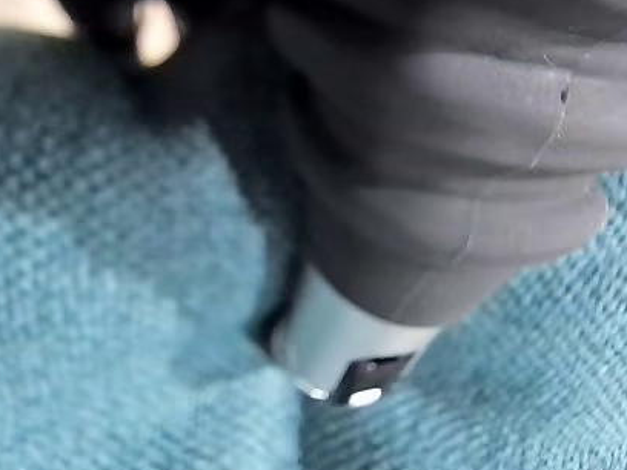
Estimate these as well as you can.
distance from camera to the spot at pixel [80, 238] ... 2.9 inches
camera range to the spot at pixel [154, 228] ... 3.0 inches
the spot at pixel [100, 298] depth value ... 3.1 inches
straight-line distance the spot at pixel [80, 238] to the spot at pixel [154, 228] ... 0.5 inches
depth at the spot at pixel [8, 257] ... 2.8 inches
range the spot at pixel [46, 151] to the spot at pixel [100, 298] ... 1.0 inches
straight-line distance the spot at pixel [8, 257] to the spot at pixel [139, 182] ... 0.9 inches
